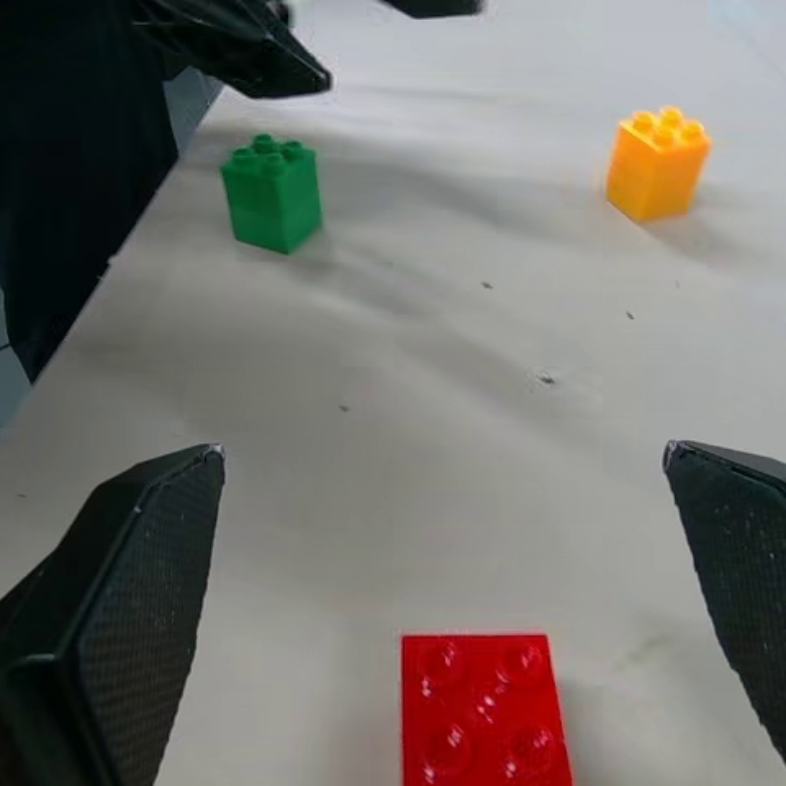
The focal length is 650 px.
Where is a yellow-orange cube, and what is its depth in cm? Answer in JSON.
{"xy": [660, 154], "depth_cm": 28.5}
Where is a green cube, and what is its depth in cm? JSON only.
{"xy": [271, 176], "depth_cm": 26.8}
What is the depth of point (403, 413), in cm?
21.7
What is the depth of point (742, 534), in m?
0.082
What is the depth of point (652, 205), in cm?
30.1
